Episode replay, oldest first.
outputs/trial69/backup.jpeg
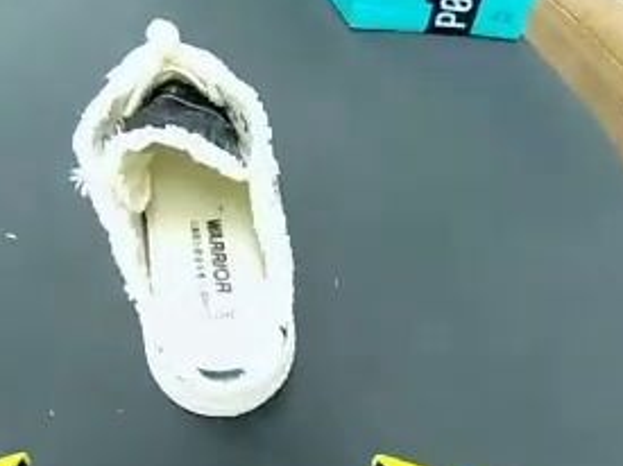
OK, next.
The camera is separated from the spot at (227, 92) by 22.4 centimetres.
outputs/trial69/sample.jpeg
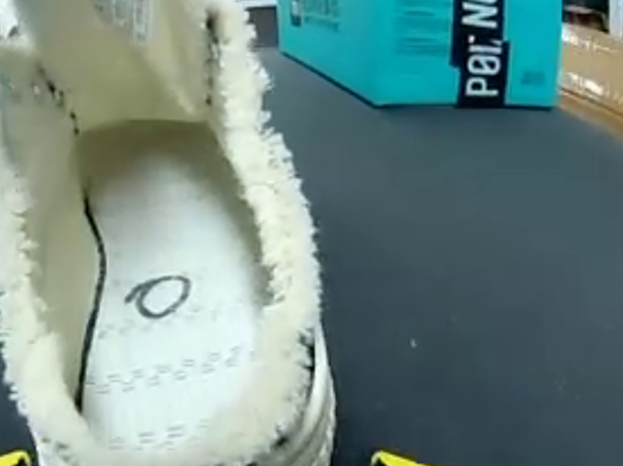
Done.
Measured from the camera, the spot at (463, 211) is 24.4 centimetres away.
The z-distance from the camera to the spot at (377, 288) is 18.4 centimetres.
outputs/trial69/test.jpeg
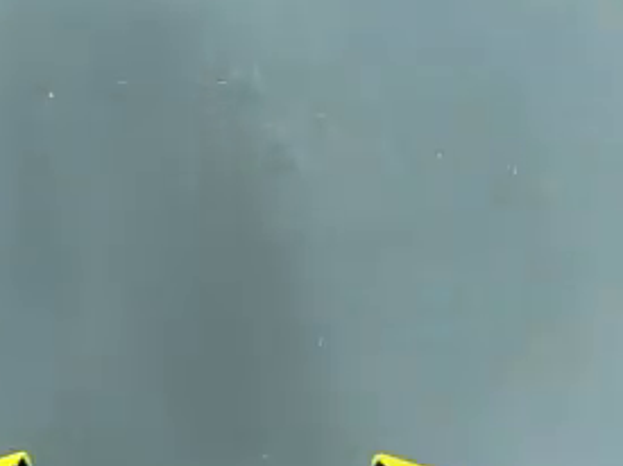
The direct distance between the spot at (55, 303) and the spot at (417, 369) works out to 19.0 centimetres.
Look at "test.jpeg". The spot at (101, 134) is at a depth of 21.9 centimetres.
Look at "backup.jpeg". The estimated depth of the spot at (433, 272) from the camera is 30.0 centimetres.
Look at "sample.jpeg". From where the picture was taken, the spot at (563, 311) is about 17.5 centimetres away.
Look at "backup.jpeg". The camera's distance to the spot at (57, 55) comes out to 38.8 centimetres.
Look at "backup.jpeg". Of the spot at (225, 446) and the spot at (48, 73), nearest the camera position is the spot at (225, 446).
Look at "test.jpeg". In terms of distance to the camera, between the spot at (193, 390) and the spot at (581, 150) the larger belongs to the spot at (581, 150).
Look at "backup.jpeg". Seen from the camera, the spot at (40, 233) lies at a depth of 27.2 centimetres.
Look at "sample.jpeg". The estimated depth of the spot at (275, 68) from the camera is 58.1 centimetres.
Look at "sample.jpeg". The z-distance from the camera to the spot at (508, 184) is 28.1 centimetres.
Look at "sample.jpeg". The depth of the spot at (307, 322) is 8.6 centimetres.
